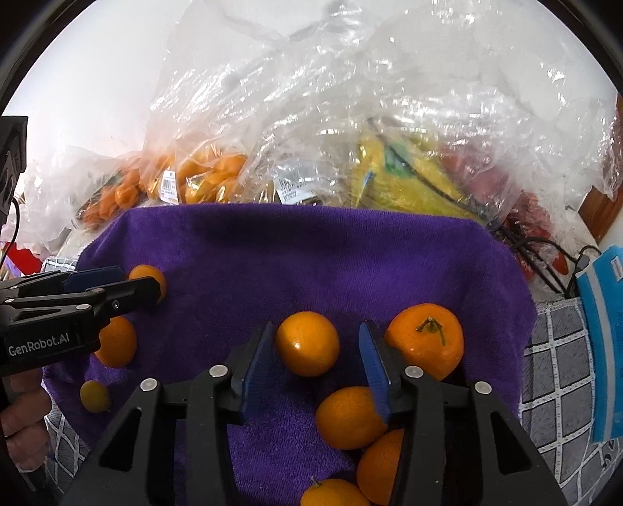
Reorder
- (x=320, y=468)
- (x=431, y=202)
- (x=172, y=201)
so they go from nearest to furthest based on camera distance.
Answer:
(x=320, y=468) → (x=431, y=202) → (x=172, y=201)

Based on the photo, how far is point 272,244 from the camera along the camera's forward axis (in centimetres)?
17.5

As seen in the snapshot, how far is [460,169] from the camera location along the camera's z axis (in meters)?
0.140

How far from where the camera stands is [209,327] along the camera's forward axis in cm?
14.8

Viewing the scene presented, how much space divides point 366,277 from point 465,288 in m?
0.067

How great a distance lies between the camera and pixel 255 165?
0.186 metres

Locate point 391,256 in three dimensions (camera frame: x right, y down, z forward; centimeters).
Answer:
(5.1, -0.6, 15.5)

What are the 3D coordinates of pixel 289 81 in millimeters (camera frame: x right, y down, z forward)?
(-24, -165, 169)

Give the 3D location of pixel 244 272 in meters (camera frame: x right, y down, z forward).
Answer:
(-0.053, 0.005, 0.172)

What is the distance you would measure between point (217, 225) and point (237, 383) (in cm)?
13.9

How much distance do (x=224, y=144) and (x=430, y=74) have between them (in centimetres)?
20.3

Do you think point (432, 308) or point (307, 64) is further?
point (307, 64)

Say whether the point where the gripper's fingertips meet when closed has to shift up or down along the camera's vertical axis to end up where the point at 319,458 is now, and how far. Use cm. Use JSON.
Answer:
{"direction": "down", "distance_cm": 6.4}

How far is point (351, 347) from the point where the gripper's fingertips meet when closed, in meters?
0.022

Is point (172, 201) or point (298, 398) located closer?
point (298, 398)

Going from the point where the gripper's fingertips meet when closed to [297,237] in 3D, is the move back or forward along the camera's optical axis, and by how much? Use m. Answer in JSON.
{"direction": "forward", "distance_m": 0.039}

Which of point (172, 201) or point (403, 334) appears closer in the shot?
point (403, 334)

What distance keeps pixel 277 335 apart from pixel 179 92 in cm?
25.5

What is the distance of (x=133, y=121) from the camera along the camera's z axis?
0.806 ft

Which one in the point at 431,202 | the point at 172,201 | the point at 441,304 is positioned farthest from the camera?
the point at 172,201

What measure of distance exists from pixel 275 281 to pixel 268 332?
0.062m

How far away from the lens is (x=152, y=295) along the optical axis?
13.1 cm

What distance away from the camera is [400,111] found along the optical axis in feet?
0.475

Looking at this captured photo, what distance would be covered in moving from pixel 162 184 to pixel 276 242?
0.183 meters

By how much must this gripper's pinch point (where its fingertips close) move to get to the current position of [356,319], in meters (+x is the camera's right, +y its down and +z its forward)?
(0.023, -0.004, 0.013)

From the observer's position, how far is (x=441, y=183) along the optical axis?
0.518ft

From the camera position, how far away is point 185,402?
0.202ft
